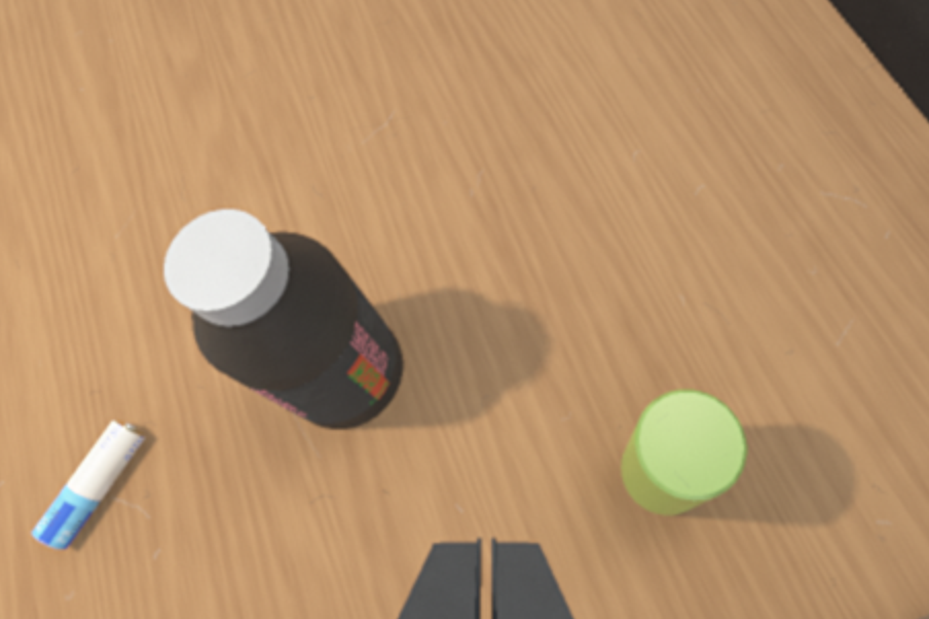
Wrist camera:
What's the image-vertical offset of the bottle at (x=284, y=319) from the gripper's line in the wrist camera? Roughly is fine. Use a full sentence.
The up/down move of the end effector in its own frame that lines it up with the bottle at (x=284, y=319) is 11 millimetres up.

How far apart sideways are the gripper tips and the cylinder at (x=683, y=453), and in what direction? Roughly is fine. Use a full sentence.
Taken left-right from the claw, the cylinder at (x=683, y=453) is located 58 millimetres to the right.

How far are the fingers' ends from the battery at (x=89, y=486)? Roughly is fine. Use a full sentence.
From the end effector fingertips to the battery at (x=89, y=486) it is 231 millimetres.

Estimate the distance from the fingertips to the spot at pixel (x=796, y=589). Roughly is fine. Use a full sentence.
The distance separating the spot at pixel (x=796, y=589) from the fingertips is 187 millimetres.

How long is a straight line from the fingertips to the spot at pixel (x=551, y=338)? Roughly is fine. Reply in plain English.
Straight-line range from the fingertips to the spot at pixel (x=551, y=338): 184 millimetres.

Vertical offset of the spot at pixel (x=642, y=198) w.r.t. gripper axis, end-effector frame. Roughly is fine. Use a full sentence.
In the wrist view, the vertical jog that puts the tool tip in line with the spot at pixel (x=642, y=198) is 30 millimetres up.

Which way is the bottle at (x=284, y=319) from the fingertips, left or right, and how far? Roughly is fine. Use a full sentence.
Measured sideways from the fingers, the position of the bottle at (x=284, y=319) is 59 millimetres to the left.

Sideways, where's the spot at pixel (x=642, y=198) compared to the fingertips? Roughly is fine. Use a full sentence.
The arm's lateral step to align the jaws with the spot at pixel (x=642, y=198) is 69 millimetres to the right.

